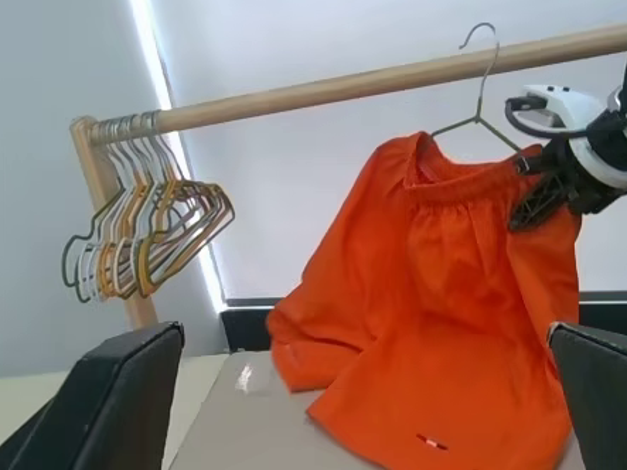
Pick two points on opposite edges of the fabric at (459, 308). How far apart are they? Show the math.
Actual size ≈ 30.9 cm
Edges: (373, 462), (533, 179)
Apparent size = √((533 - 373)² + (462 - 179)²) = 325 px
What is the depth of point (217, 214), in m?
0.901
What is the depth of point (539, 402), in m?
0.529
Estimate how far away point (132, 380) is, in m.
0.078
